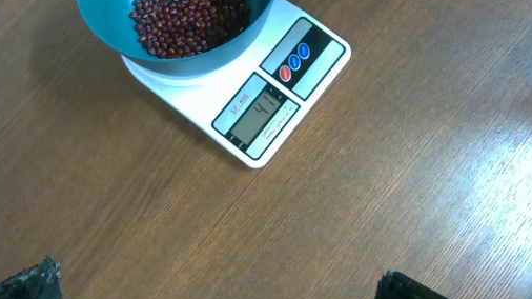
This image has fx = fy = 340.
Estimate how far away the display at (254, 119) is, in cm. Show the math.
Physical size: about 5.1 cm
Opposite edges: (239, 138), (273, 96)
Apparent size = sqrt((273 - 239)^2 + (138 - 96)^2) = 54 px
Distance = focal length * physical size / apparent size = 340 * 5.1 / 54 = 32.1 cm
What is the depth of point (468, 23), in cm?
33.3
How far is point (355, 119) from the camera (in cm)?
32.7
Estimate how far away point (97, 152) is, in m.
0.352
